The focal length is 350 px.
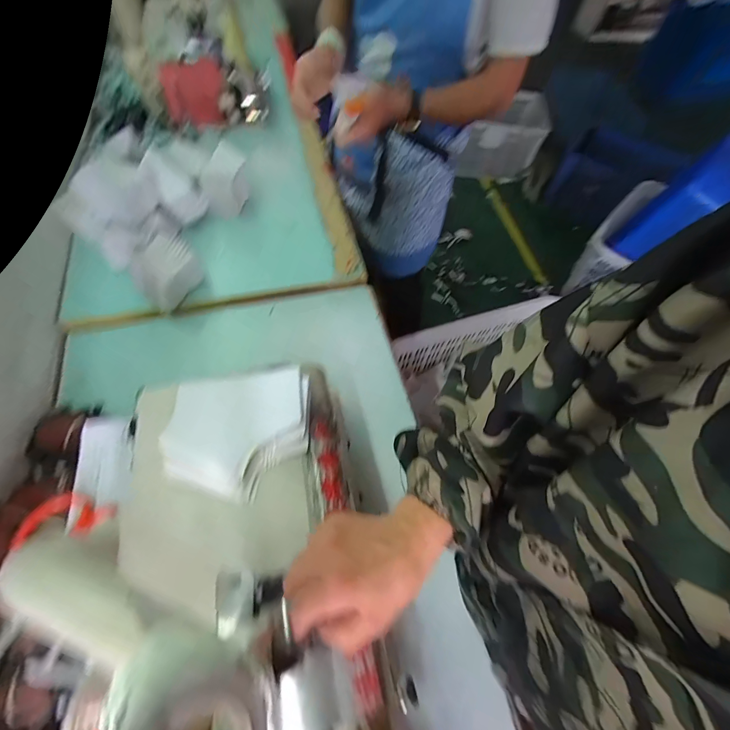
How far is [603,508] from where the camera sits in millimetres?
210

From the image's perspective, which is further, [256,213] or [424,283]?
[424,283]

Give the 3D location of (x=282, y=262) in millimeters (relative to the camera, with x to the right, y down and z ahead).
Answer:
(-188, -235, 805)

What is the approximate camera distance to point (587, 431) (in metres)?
0.255

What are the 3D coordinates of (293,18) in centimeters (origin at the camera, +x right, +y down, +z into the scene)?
(-29.2, -142.4, 144.7)

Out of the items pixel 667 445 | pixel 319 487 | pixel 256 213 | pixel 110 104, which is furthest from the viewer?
pixel 110 104

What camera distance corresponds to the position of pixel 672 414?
181 mm

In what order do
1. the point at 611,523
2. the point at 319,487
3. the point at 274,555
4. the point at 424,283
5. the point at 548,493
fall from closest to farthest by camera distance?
the point at 611,523 → the point at 548,493 → the point at 274,555 → the point at 319,487 → the point at 424,283

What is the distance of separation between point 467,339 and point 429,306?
46.3cm

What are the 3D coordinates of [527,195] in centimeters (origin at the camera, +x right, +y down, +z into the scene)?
(109.0, -114.1, 236.6)

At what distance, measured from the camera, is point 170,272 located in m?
0.618

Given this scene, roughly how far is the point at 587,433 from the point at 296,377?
28.2 cm

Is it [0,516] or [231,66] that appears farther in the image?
[231,66]

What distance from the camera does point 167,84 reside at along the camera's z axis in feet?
2.647

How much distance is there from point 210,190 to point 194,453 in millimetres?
594

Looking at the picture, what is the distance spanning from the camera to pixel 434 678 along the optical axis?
0.425m

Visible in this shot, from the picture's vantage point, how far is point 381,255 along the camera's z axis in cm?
99.9

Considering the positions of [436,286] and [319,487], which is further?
[436,286]

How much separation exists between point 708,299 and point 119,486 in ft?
1.909

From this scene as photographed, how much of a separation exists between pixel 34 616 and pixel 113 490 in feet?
0.804

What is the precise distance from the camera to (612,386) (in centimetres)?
23.6

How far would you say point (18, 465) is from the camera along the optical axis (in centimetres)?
45.4

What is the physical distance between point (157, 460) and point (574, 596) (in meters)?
0.384
